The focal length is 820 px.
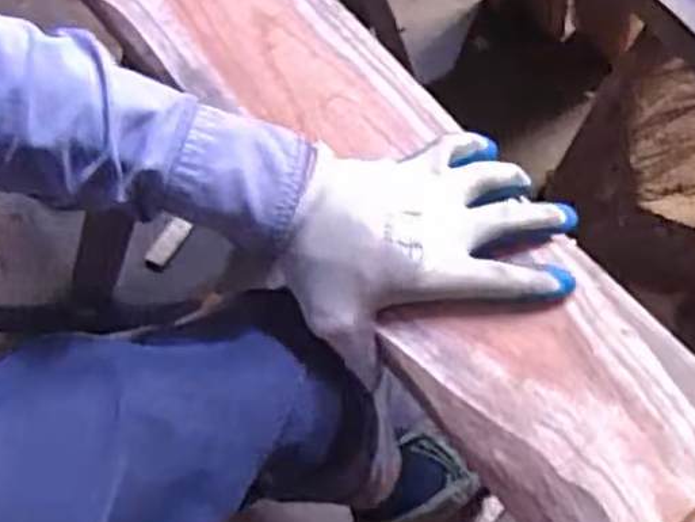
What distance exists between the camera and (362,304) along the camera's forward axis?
0.462m

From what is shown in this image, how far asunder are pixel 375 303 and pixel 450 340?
4.9cm

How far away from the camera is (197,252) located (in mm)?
1052

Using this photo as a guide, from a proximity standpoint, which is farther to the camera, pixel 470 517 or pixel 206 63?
pixel 470 517

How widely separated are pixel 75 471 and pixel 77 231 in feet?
2.181

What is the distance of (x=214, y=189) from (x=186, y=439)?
0.472 ft

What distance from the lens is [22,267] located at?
41.86 inches

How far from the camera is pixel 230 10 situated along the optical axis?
23.00 inches

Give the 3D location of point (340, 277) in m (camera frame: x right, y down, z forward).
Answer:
(-0.003, 0.008, 0.449)

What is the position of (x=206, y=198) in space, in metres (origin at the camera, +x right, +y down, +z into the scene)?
(-0.071, -0.032, 0.422)

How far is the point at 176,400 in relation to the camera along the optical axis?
46.7 cm

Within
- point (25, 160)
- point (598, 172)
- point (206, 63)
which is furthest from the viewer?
point (598, 172)

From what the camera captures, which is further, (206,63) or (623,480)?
(206,63)

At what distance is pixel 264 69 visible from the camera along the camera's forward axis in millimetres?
558

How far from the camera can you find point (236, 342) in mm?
476

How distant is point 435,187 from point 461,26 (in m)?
0.855

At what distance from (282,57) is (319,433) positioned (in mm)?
250

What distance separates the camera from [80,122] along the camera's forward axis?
40.8cm

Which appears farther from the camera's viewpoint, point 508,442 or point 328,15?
point 328,15

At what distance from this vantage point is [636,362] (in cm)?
46.9

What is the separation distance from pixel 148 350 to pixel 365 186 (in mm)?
152

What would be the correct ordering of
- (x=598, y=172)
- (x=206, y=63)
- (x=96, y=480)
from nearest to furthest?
(x=96, y=480) → (x=206, y=63) → (x=598, y=172)

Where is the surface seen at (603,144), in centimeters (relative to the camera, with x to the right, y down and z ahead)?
(26.2, -11.9, 81.6)
